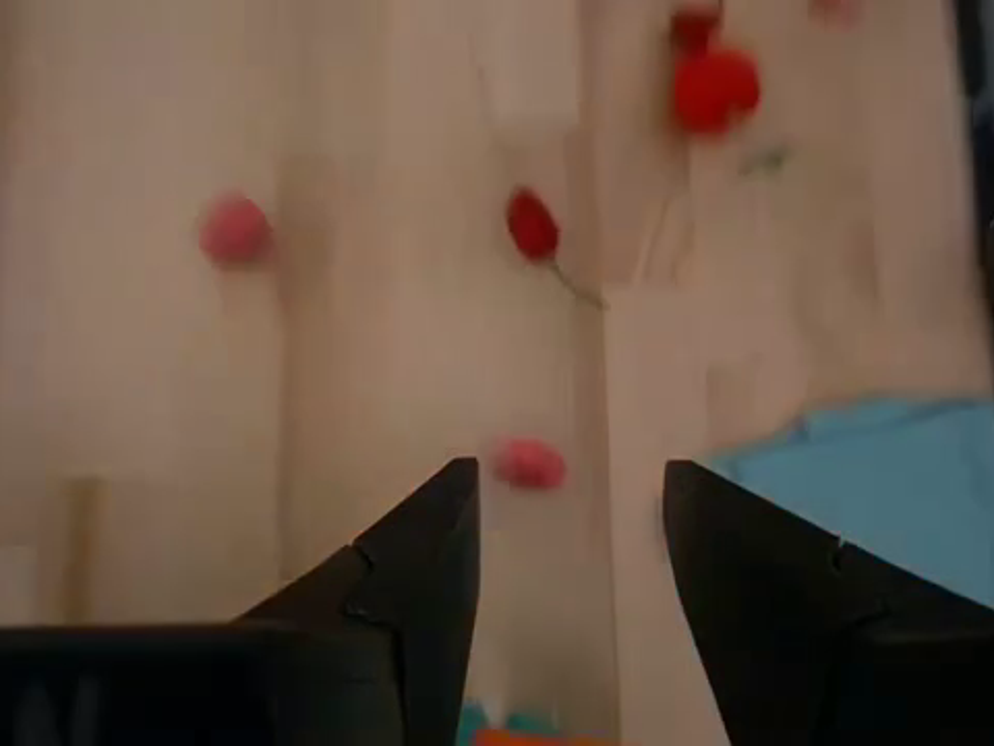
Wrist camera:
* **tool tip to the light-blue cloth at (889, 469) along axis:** 0.17 m
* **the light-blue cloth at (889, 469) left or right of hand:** right
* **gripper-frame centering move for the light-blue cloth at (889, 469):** right 0.16 m and down 0.08 m
